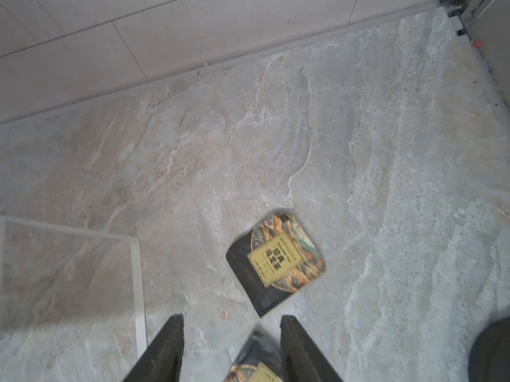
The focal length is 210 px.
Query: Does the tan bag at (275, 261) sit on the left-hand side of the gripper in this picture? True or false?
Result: False
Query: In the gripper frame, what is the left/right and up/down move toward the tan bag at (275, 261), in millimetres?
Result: It's 49 millimetres right and 76 millimetres down in the gripper's frame.
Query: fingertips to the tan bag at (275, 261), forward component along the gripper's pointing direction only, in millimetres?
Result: Something like 127 millimetres.
